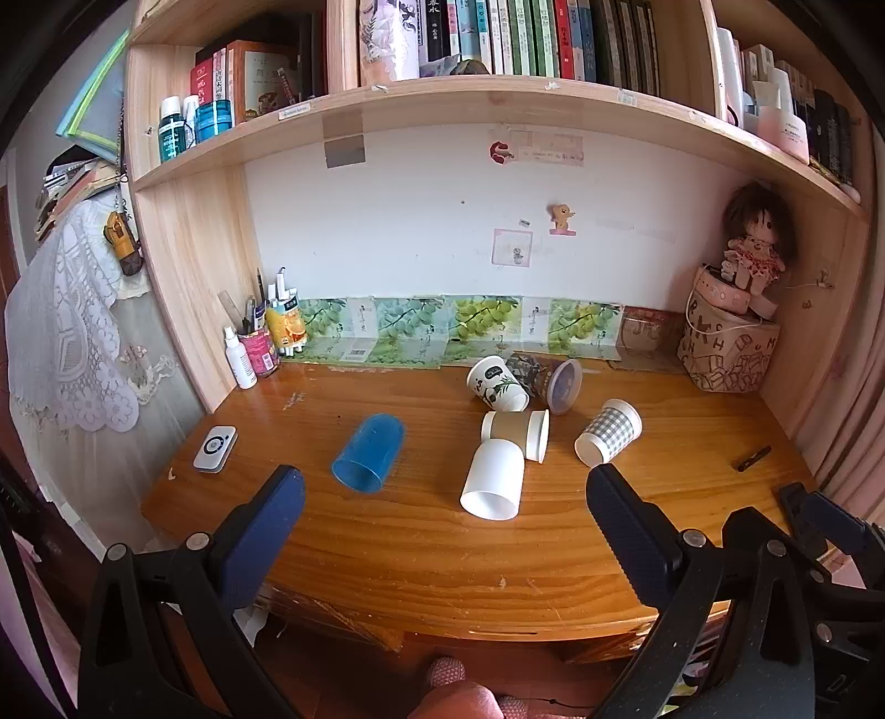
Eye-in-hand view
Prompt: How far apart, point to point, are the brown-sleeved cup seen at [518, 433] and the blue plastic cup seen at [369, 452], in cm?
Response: Close to 19 cm.

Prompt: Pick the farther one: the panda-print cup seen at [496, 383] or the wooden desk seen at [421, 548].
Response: Looks like the panda-print cup.

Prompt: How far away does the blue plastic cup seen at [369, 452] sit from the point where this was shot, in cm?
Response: I'd say 40 cm.

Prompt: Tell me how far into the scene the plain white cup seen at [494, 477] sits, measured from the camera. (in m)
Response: 0.36 m or so.

